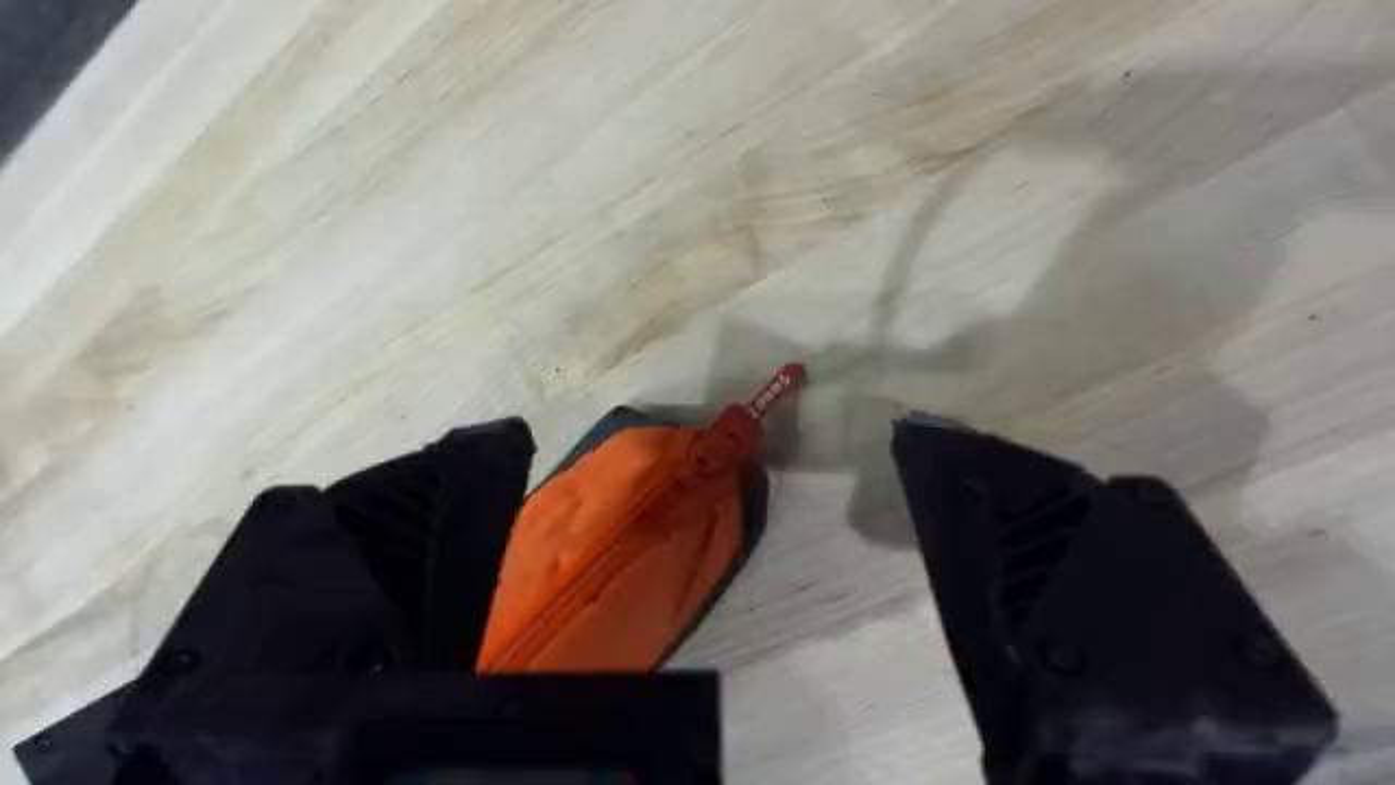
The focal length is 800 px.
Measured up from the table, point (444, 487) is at 20.0 cm.
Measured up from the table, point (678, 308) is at 0.0 cm.
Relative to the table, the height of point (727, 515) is 3.1 cm.
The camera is 29.5 cm above the table.
